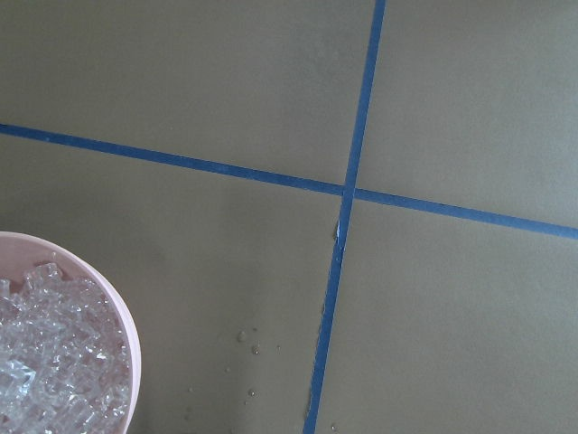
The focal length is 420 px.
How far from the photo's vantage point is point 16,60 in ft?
1.336

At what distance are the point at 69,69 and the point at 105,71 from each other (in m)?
0.035

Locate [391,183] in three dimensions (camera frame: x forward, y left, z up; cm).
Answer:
(40.0, -9.7, 3.0)

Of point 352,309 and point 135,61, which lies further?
point 135,61

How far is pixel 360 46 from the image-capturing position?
0.419m

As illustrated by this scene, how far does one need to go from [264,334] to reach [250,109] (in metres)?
0.213

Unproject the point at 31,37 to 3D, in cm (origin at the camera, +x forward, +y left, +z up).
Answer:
(41.1, 25.6, 17.6)

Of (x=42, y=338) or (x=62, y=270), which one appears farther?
(x=62, y=270)

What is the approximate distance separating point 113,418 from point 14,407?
69 millimetres

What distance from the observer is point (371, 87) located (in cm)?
41.3

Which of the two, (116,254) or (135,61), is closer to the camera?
(116,254)

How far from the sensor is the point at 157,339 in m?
0.373

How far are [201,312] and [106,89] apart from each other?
0.234 meters

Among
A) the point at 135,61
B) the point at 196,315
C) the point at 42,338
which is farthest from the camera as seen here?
the point at 135,61

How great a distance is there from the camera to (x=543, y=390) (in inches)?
14.84

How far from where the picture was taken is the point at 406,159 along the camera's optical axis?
40.3 centimetres

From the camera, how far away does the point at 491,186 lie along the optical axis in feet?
1.319

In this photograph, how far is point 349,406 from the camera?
37.0cm

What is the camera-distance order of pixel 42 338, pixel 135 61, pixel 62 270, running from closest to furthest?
pixel 42 338
pixel 62 270
pixel 135 61

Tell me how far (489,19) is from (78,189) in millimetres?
441

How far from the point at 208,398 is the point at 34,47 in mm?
375

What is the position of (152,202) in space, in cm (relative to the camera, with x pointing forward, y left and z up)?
(39.1, 12.9, 1.2)

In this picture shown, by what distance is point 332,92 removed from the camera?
0.411 m
